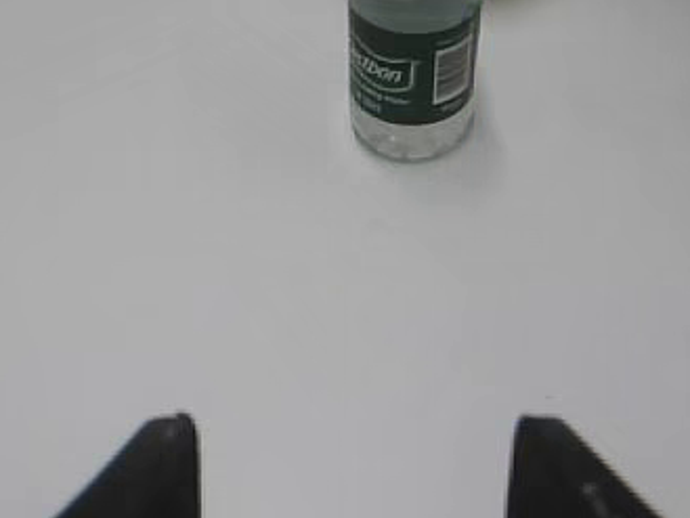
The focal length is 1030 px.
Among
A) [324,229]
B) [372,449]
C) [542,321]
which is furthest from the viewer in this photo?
[324,229]

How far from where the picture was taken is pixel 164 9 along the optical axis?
55.6cm

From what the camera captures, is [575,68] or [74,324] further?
[575,68]

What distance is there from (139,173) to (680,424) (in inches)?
10.17

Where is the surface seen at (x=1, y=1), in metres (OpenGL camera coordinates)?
(-0.189, 0.142, -0.562)

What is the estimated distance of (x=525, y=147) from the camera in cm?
48.5

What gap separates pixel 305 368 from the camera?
409 millimetres

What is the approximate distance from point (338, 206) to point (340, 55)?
4.11 inches

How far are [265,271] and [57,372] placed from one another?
0.308 feet

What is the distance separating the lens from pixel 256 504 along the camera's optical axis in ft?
1.225

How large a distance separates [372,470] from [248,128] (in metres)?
0.190

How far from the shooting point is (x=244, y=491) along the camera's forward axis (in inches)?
14.81

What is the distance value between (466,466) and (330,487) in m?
0.051

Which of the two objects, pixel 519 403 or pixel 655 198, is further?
pixel 655 198

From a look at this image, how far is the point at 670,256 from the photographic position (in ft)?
1.454

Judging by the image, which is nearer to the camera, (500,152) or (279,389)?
(279,389)

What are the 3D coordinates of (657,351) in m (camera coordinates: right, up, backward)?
(0.124, -0.036, -0.414)

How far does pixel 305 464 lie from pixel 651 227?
18.7cm

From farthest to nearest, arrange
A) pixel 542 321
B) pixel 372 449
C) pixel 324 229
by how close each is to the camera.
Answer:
pixel 324 229 > pixel 542 321 > pixel 372 449

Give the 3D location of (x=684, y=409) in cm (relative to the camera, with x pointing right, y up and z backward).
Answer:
(12.8, -5.7, -39.7)

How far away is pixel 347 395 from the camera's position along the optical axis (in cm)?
40.2

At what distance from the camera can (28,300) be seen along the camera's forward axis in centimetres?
43.2

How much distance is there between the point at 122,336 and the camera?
420mm
